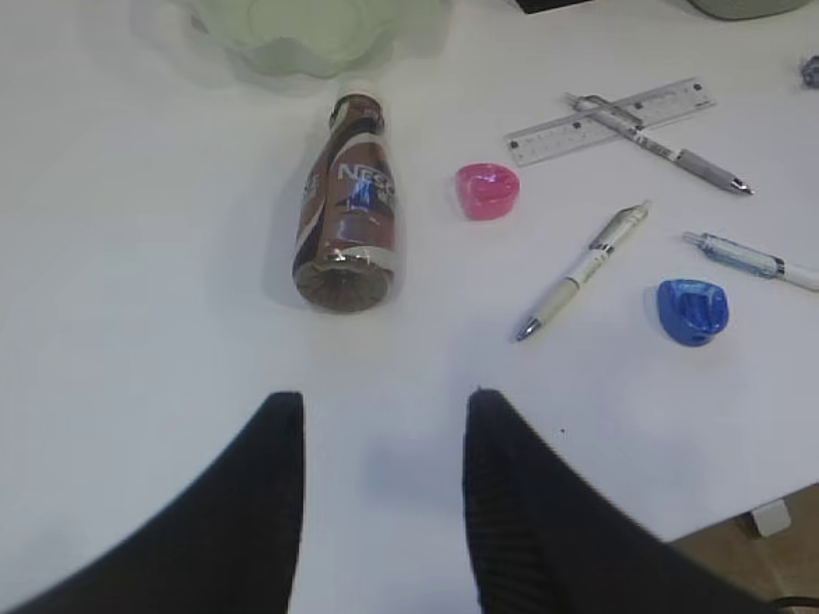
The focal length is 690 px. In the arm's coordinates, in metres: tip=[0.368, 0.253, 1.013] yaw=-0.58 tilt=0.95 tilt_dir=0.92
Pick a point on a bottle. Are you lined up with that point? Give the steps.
Bottle: pixel (345, 262)
Where the gripper would land if it went straight down: (326, 612)
Error right in the picture ≈ 0.001 m
Error up in the picture ≈ 0.163 m
Picture right, in the arm's axes = (cos(yaw), sin(yaw)) = (cos(-0.58), sin(-0.58)) = (0.836, -0.548)
Picture up, in the arm's axes = (-sin(yaw), cos(yaw)) = (0.548, 0.836)
Move = error right × picture right + error up × picture up = 0.001 × (0.836, -0.548) + 0.163 × (0.548, 0.836) = (0.090, 0.136) m
Goal = tip + move = (0.368, 0.253) + (0.090, 0.136) = (0.458, 0.389) m
Length of the move = √(0.090² + 0.136²) = 0.163 m
Lined up (within 0.02 m)? 0.163 ≥ 0.02, so no
